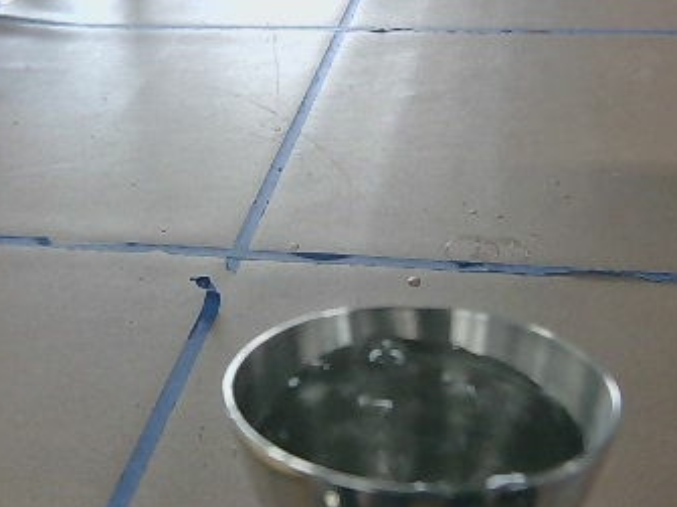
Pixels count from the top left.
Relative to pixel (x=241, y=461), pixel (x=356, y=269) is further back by 126 millimetres.
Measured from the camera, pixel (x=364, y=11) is 977 millimetres away.
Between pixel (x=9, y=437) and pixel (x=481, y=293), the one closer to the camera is pixel (x=9, y=437).
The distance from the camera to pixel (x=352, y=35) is 919 millimetres.
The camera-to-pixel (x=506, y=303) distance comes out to 549 millimetres.
